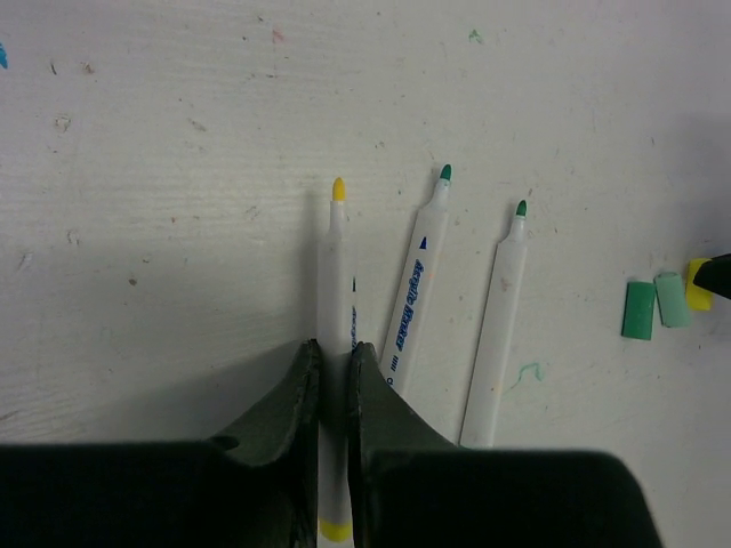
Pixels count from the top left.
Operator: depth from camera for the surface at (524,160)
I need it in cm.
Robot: ~19.7 cm.
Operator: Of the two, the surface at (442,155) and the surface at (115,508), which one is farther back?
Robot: The surface at (442,155).
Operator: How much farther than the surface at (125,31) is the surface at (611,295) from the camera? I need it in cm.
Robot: ~10.7 cm.
